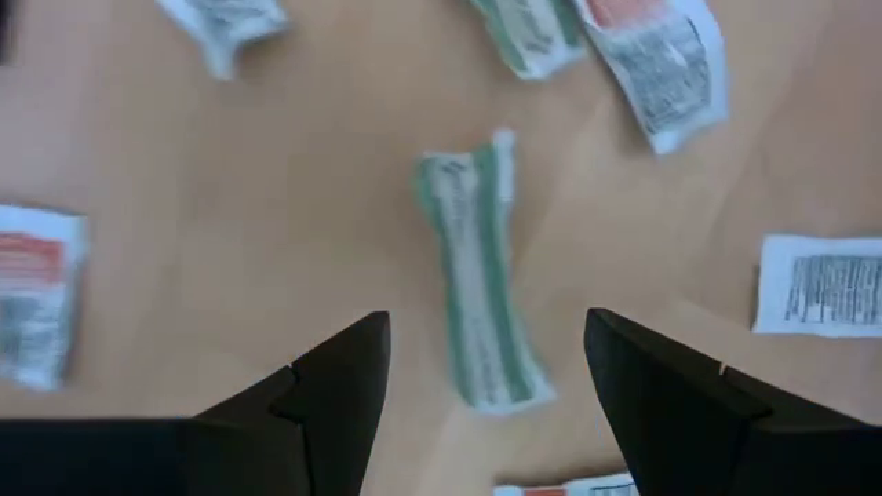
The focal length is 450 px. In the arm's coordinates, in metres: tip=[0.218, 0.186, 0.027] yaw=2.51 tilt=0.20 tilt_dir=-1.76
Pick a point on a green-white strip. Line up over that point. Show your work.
Green-white strip: at (474, 276)
Going straight down, the gripper lands at: (485, 293)
Error right in the image: about -0.004 m
Error up in the image: about 0.005 m
Image right, in the arm's axes = (cos(yaw), sin(yaw)) = (cos(2.51), sin(2.51)) = (-0.807, 0.590)
Image up, in the arm's axes = (-sin(yaw), cos(yaw)) = (-0.590, -0.807)
Move = error right * image right + error up * image up = -0.004 * (-0.807, 0.590) + 0.005 * (-0.590, -0.807) = (0.000, -0.006) m
Goal = tip + move = (0.218, 0.186) + (0.000, -0.006) = (0.218, 0.180) m
Distance to move = sqrt(0.000^2 + (-0.006)^2) = 0.006 m
Already lined up (within 0.02 m)? 0.006 < 0.02, so yes
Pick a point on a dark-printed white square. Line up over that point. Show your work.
Dark-printed white square: at (820, 281)
Going straight down, the gripper lands at: (485, 293)
Error right in the image: about 0.099 m
Error up in the image: about 0.005 m
Image right, in the arm's axes = (cos(yaw), sin(yaw)) = (cos(2.51), sin(2.51)) = (-0.807, 0.590)
Image up, in the arm's axes = (-sin(yaw), cos(yaw)) = (-0.590, -0.807)
Move = error right * image right + error up * image up = 0.099 * (-0.807, 0.590) + 0.005 * (-0.590, -0.807) = (-0.083, 0.054) m
Goal = tip + move = (0.218, 0.186) + (-0.083, 0.054) = (0.135, 0.240) m
Distance to move = sqrt((-0.083)^2 + 0.054^2) = 0.099 m
Already lined up (within 0.02 m)? 0.099 >= 0.02, so no
